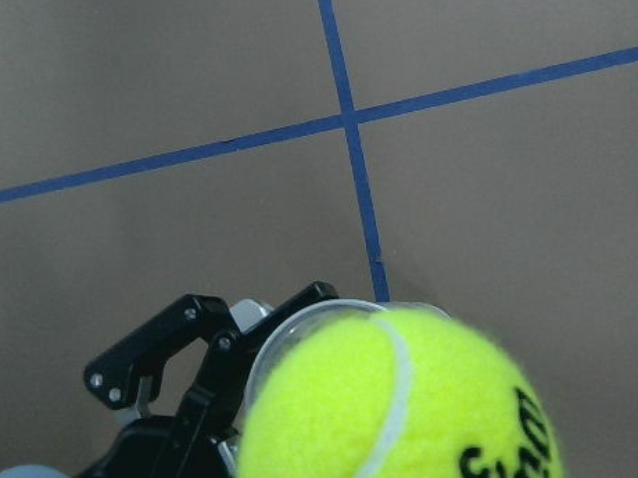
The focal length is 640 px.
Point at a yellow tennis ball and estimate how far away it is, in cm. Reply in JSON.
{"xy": [398, 398], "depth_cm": 12.0}
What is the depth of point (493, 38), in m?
0.46
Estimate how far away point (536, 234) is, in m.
0.43
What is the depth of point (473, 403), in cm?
12.4
